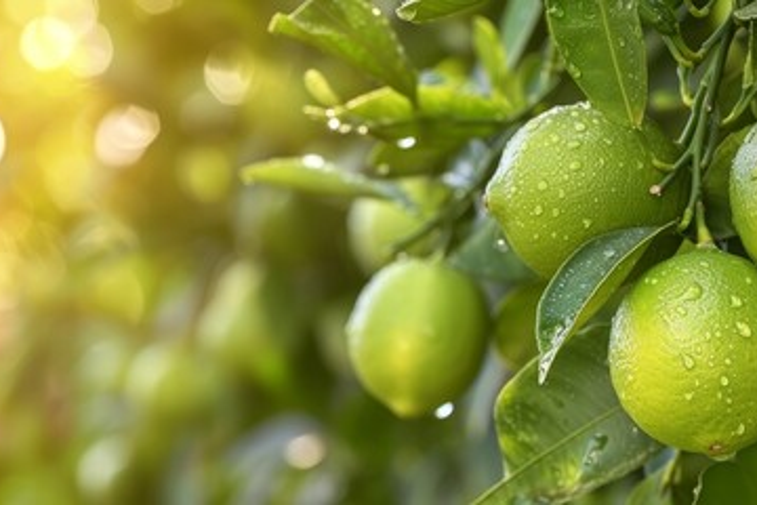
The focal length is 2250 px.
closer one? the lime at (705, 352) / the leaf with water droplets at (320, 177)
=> The lime.
